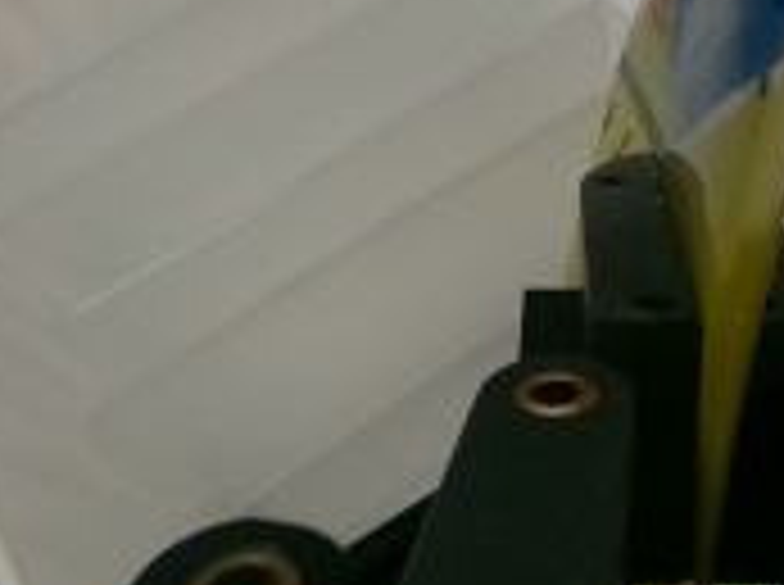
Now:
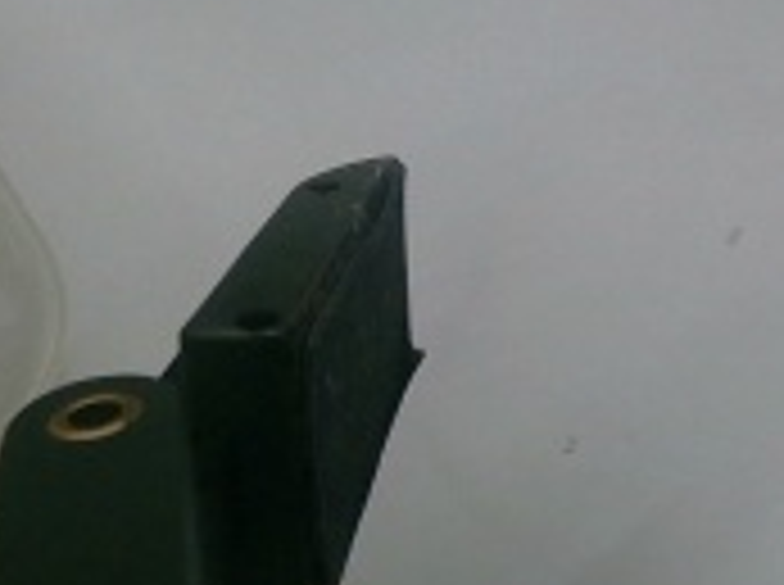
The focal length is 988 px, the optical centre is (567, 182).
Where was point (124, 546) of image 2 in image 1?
on the gripper
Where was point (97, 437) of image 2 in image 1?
on the gripper
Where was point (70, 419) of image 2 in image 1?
on the gripper
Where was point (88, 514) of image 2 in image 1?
on the gripper
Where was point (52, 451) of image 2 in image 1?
on the gripper
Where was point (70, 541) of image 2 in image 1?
on the gripper
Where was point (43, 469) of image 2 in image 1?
on the gripper
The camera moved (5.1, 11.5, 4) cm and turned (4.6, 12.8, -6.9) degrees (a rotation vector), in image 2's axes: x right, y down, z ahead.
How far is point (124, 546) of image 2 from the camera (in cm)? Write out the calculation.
Same point in image 1: it moves with the camera, so can't triangulate
Depth ≈ 5.8 cm
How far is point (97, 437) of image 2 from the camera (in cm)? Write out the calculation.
Same point in image 1: it moves with the camera, so can't triangulate
Depth ≈ 6.7 cm
